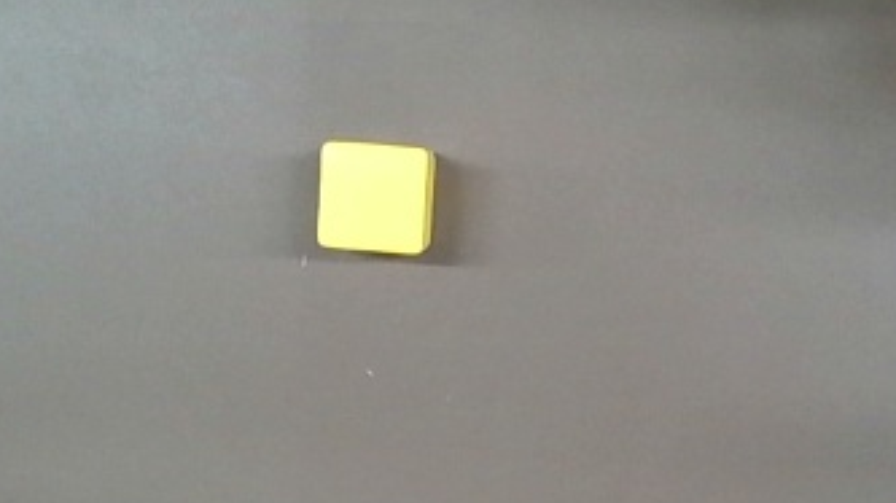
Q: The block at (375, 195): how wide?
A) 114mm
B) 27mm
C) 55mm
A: C
